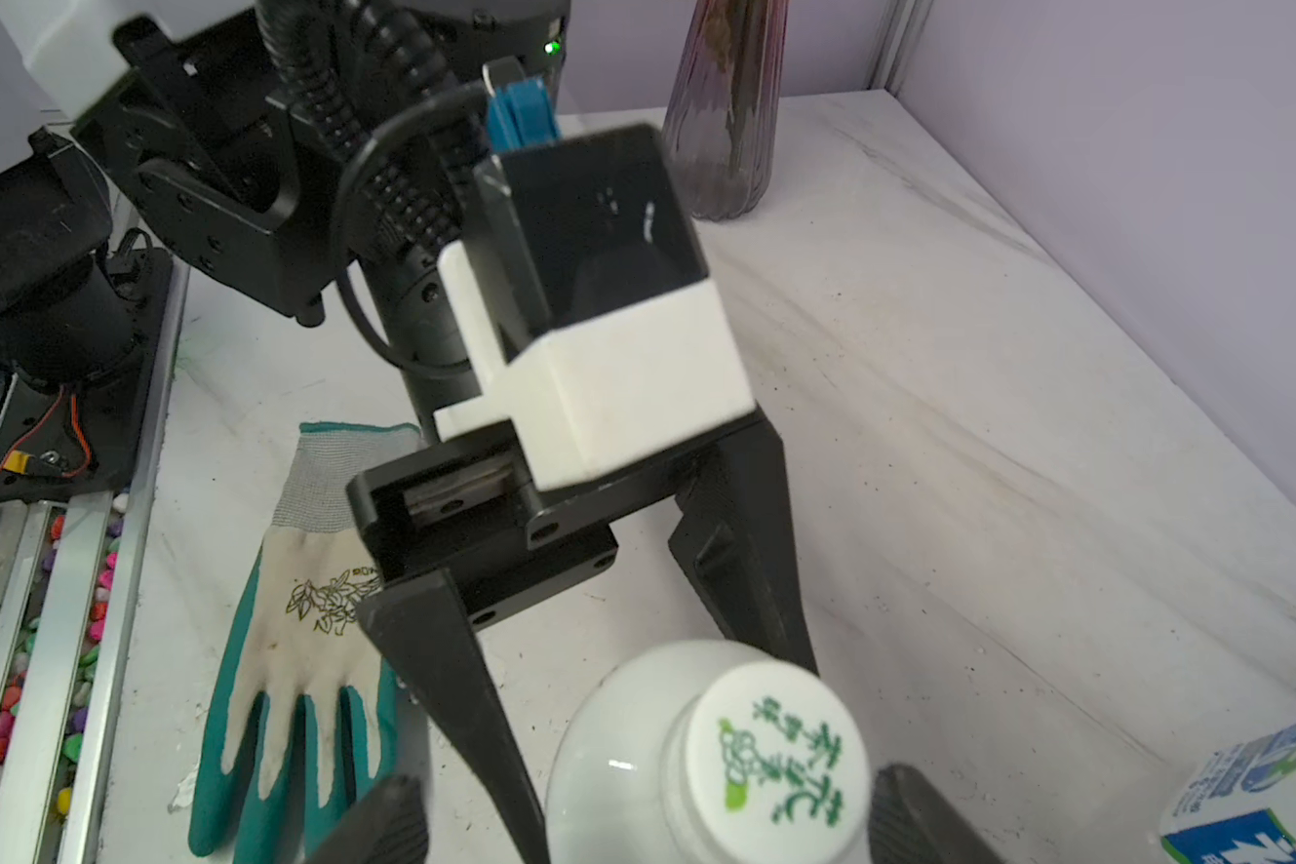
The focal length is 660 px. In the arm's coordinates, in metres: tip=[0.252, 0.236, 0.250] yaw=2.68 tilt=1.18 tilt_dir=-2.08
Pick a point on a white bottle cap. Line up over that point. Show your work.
White bottle cap: pixel (773, 783)
Spot straight below the gripper: (623, 859)
Offset right in the image ≈ 0.019 m
Offset up in the image ≈ 0.004 m
Image right, in the arm's axes = (cos(yaw), sin(yaw)) = (cos(2.68), sin(2.68)) = (-0.895, 0.445)
Image up, in the arm's axes = (-sin(yaw), cos(yaw)) = (-0.445, -0.895)
Move = offset right × image right + offset up × image up = 0.019 × (-0.895, 0.445) + 0.004 × (-0.445, -0.895) = (-0.019, 0.005) m
Target = tip + move = (0.252, 0.236) + (-0.019, 0.005) = (0.233, 0.241) m
Distance to move = √((-0.019)² + 0.005²) = 0.01965 m
Lined up to begin with (within 0.02 m)? 0.01965 < 0.02, so yes
